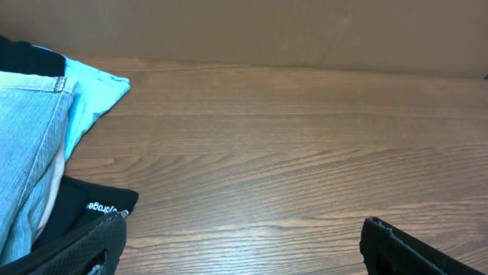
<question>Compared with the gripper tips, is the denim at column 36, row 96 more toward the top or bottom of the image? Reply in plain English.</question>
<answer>The denim at column 36, row 96 is nearer the top of the image than the gripper tips.</answer>
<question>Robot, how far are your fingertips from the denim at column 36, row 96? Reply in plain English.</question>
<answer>About 41.5 cm from the denim at column 36, row 96.</answer>
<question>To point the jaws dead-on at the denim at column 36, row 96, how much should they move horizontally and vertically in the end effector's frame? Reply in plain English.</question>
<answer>Go 30.6 cm left and 3.2 cm down.</answer>
